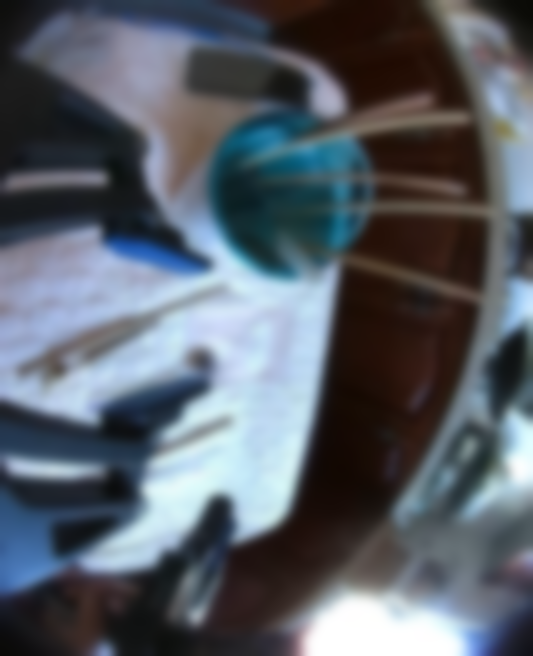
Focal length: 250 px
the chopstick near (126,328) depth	20.4 cm.
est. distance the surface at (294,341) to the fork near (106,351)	21.1 cm.
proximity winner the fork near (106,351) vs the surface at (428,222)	The fork near (106,351).
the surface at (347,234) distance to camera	17.6 cm.
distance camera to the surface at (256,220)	16.9 cm.
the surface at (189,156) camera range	19.3 cm.
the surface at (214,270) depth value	24.8 cm.
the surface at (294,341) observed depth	30.8 cm.
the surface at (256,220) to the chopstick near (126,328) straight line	14.6 cm.
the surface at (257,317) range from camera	29.5 cm.
